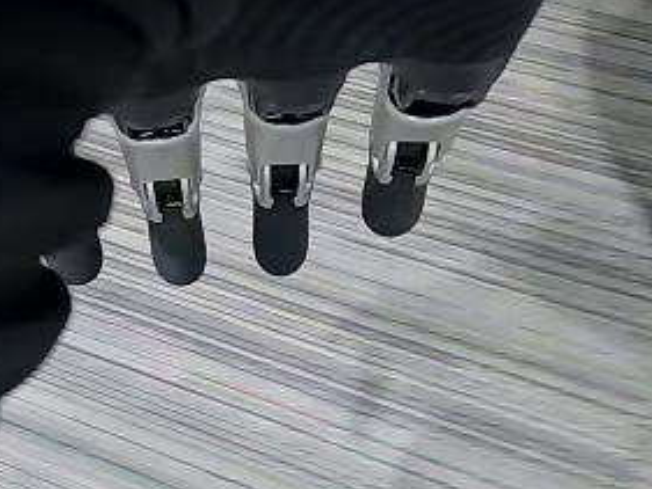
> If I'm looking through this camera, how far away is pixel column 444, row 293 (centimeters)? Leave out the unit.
64.9
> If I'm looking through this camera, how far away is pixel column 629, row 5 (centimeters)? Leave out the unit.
72.8
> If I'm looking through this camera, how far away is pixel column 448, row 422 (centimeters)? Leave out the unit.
61.4
